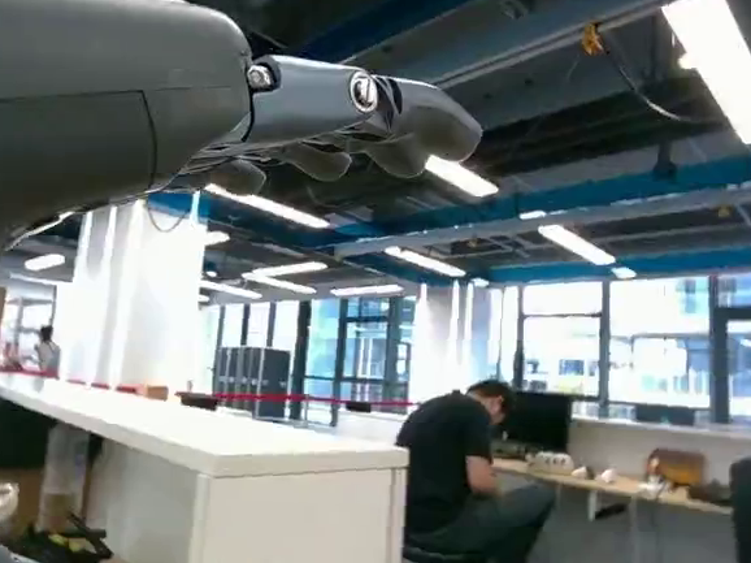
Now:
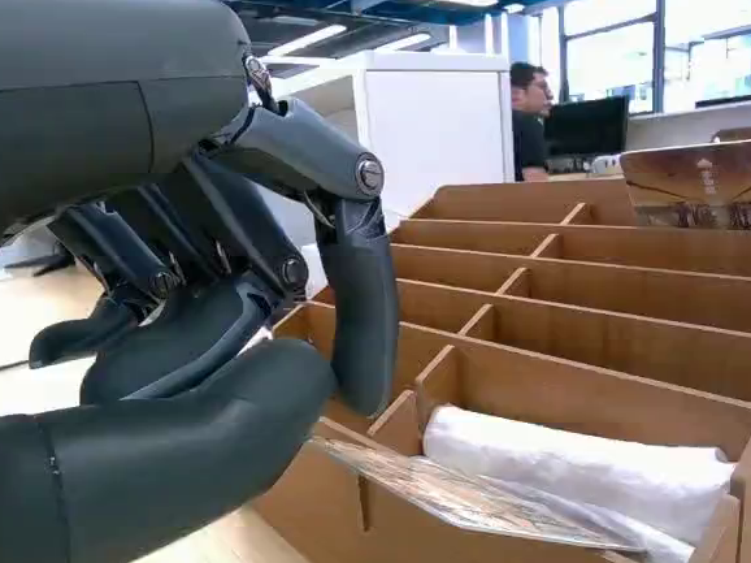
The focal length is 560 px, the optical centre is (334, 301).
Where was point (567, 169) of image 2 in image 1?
[512, 455]
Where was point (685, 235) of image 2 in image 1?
out of view
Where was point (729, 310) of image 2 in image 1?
out of view
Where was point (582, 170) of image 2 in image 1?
[525, 461]
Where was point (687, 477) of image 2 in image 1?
out of view
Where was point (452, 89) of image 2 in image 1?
[330, 492]
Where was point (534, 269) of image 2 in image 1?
out of view
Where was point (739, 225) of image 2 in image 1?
out of view
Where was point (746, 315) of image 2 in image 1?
out of view
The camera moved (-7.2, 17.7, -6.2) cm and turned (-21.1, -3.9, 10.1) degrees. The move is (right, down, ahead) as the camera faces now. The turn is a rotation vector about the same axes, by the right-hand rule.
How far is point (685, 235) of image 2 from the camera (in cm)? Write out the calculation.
In image 1: out of view, so can't triangulate
Depth by eye ~ 19.2 cm
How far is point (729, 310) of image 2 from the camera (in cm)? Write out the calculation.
In image 1: out of view, so can't triangulate
Depth by eye ~ 16.8 cm
